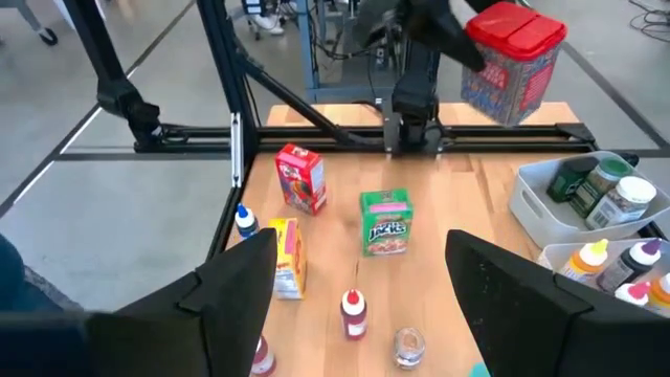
Not the pixel distance, the real one: how far is the red nozzle cap at pixel (639, 289) from the container at pixel (622, 205)? -> 16.4 cm
Tell me the distance from the camera to the red nozzle cap at pixel (639, 289). -> 40.2 cm
What's the grasp width for the container at pixel (622, 205)? -> 5.7 cm
